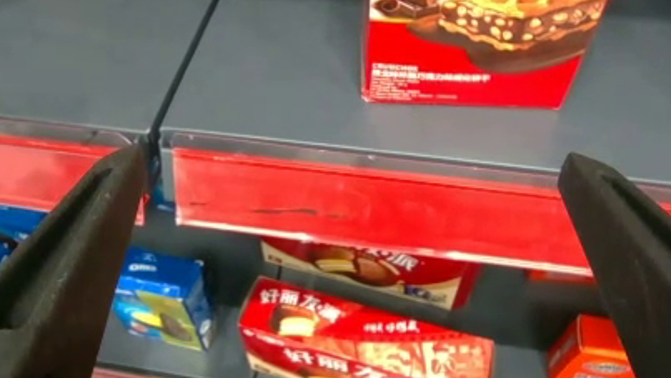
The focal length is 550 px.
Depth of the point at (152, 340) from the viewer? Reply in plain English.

Looking through the camera, the point at (152, 340) is about 61.8 cm away.

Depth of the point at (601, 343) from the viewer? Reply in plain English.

Looking through the camera, the point at (601, 343) is about 51.5 cm away.

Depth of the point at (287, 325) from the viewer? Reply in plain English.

Looking through the camera, the point at (287, 325) is about 51.4 cm away.

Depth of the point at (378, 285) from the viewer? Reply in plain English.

Looking through the camera, the point at (378, 285) is about 63.1 cm away.

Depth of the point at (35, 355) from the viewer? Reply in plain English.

Looking through the camera, the point at (35, 355) is about 7.3 cm away.

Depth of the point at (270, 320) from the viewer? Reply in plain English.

Looking through the camera, the point at (270, 320) is about 51.9 cm away.

